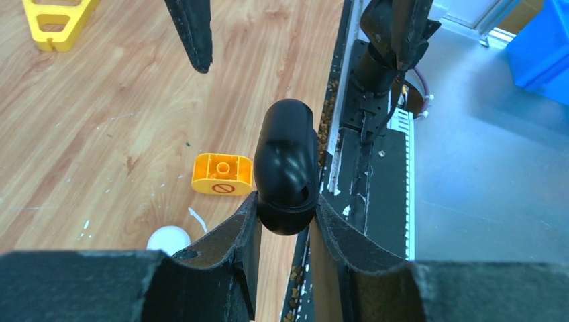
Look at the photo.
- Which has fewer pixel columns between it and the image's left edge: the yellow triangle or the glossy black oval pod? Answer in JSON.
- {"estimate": "the yellow triangle"}
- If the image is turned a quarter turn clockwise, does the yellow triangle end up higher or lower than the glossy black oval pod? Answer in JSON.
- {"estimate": "higher"}
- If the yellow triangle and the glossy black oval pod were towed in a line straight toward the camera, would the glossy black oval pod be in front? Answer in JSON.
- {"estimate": "yes"}
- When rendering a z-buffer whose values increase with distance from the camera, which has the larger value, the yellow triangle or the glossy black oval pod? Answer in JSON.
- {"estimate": "the yellow triangle"}
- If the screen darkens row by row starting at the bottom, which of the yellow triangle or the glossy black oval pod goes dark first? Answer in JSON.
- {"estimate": "the glossy black oval pod"}
